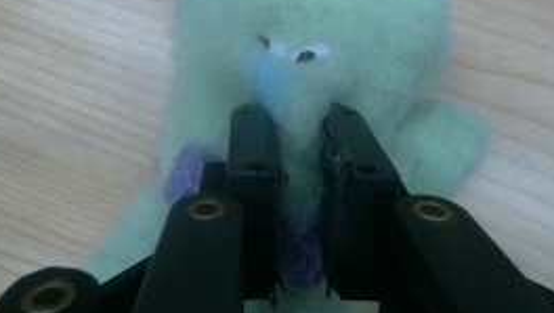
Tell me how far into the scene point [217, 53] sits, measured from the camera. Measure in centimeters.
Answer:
9.1cm.
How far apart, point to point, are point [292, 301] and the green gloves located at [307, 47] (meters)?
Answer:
0.047m.
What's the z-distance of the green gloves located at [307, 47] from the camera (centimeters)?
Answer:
8.6cm.
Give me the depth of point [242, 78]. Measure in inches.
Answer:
3.5in.
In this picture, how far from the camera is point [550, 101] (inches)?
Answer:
5.9in.
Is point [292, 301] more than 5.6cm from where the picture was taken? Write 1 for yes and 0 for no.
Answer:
1
